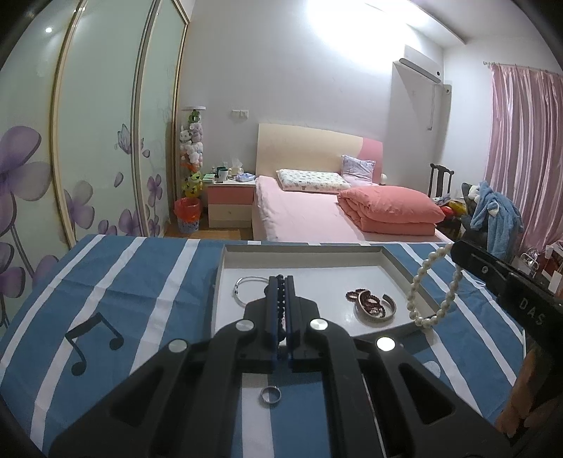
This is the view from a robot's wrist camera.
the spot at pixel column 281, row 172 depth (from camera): 207cm
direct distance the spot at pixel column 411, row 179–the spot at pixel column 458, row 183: 73cm
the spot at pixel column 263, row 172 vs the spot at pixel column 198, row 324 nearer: the spot at pixel column 198, row 324
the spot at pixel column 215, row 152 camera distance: 209cm
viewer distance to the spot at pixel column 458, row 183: 215cm
